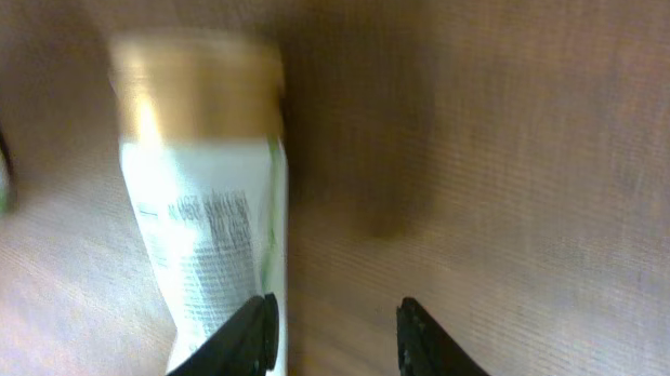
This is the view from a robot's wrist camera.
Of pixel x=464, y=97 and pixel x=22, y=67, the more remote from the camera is pixel x=22, y=67.
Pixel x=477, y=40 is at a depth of 103 mm.
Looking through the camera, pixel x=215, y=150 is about 95 mm away.
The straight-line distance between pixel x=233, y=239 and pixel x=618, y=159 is 109 mm.
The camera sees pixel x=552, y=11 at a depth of 96 mm.
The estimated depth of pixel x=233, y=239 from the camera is 101 mm.
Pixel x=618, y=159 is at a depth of 96 mm.
